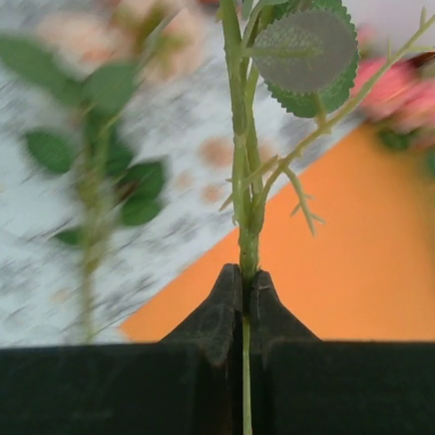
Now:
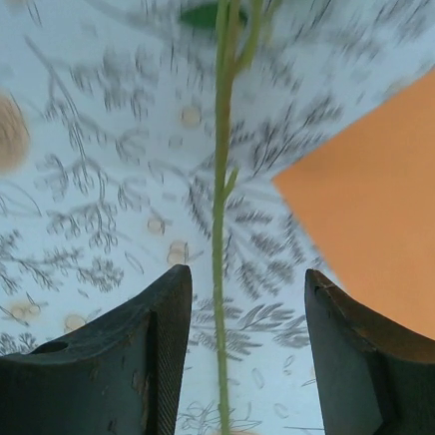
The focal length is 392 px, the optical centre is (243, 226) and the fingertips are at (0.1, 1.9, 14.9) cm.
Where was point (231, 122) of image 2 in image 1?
[92, 295]
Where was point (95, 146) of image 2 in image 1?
out of view
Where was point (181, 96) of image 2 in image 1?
[56, 282]
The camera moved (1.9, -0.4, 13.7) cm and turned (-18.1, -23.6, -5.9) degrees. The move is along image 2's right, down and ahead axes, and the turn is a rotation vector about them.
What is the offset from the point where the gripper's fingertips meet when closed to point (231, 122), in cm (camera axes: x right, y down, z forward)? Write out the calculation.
In image 1: (92, 295)
Lens distortion: small
Corrected for the turn = (92, 295) rotated by (18.1, 23.6, 5.9) degrees = (262, 161)
Shift in y = 161 - 122 = 39 px
Pixels from centre = 161 - 226 = -65 px
Depth = (focal length × move down - pixels from centre × move ahead) / shift = (392 × (-0.4) - (-65) × 13.7) / 39 = (-156.8 - (-890.5)) / 39 = 733.7 / 39 = 18.8 cm
Right of the camera = (x - centre x) × depth / focal length = (231 - 243) × 18.8 / 392 = -0.6 cm
Down from the camera = (y - centre y) × depth / focal length = (122 - 226) × 18.8 / 392 = -5.0 cm
Offset = (right, down, depth) - fingertips = (-0.6, -5.0, 18.8) - (0.1, 1.9, 14.9) = (-0.7, -6.9, 3.9) cm
Would the fingertips close on that exact spot? no
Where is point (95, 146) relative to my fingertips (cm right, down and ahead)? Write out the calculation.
In image 1: out of view, so can't triangulate
Depth by eye ≈ 18.5 cm
Right of the camera = (x - centre x) × depth / focal length = (95 - 243) × 18.5 / 392 = -7.0 cm
Down from the camera = (y - centre y) × depth / focal length = (146 - 226) × 18.5 / 392 = -3.8 cm
Offset = (right, down, depth) - fingertips = (-7.0, -3.8, 18.5) - (0.1, 1.9, 14.9) = (-7.1, -5.7, 3.6) cm
Would the fingertips close on that exact spot? no
